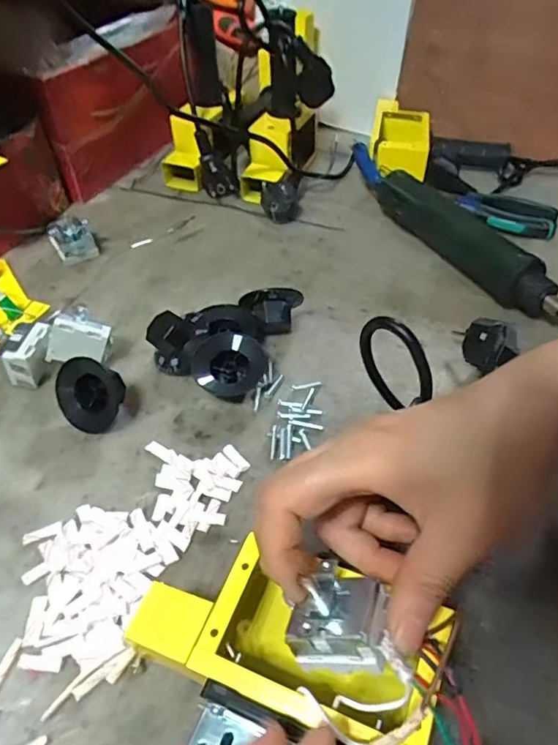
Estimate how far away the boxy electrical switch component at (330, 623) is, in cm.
21.4
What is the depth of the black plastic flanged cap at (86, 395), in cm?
35.0
